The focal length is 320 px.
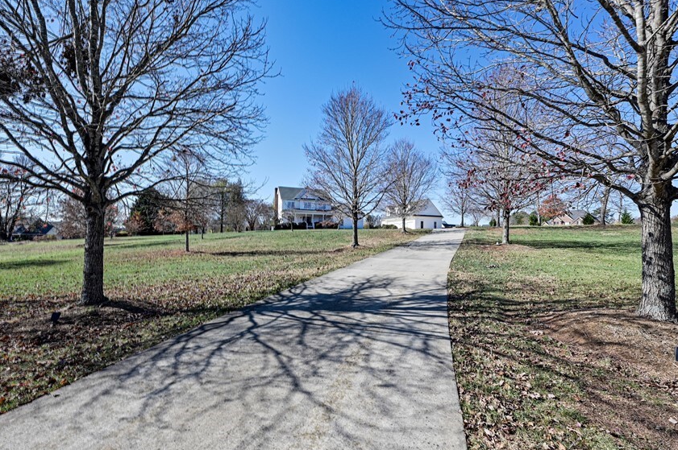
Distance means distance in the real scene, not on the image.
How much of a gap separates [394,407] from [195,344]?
10.0 feet

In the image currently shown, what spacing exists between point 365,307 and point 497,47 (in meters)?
4.83

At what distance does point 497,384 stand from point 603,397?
932mm

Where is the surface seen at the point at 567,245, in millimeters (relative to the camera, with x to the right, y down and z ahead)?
(12980, 1161, 18066)

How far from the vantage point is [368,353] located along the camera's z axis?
4.20 meters

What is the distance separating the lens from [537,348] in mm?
4281

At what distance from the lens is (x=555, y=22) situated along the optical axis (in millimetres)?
3868

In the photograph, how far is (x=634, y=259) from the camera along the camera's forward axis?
12408 mm

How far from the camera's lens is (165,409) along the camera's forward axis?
2.96 m

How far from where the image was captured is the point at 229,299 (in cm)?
717

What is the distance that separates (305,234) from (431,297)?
74.7ft

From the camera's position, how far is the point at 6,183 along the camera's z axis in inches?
212

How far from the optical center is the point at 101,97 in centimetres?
583

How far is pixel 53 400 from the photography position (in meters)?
3.15

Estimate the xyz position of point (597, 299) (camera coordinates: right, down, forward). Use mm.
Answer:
(5245, 1511, 6449)

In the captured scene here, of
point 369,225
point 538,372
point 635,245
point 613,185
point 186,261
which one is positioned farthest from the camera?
point 369,225

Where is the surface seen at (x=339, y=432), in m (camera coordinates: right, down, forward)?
(0.00, 1.74, 2.62)

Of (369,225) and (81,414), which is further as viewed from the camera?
(369,225)

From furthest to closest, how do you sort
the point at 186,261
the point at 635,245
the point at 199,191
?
the point at 635,245, the point at 186,261, the point at 199,191

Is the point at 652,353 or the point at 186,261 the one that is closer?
the point at 652,353

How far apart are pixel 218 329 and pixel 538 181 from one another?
5.49 m

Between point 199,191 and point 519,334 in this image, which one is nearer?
point 519,334

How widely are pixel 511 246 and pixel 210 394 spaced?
57.7ft
